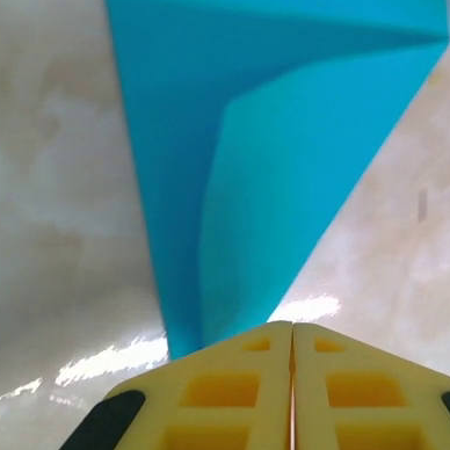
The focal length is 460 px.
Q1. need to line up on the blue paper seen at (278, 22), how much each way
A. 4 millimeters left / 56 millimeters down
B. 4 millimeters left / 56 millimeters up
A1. B

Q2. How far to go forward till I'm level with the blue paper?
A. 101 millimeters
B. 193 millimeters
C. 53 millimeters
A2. C

